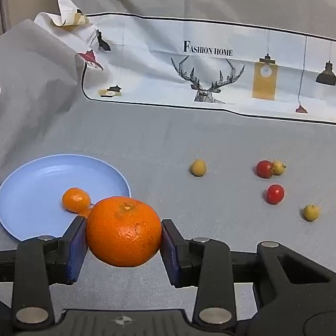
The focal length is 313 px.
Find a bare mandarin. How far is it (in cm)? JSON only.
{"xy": [124, 232], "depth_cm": 12.4}
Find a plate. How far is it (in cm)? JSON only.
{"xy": [40, 193], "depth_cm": 47.1}
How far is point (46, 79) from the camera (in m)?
0.59
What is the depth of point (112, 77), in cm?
82.1
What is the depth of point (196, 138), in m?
0.62
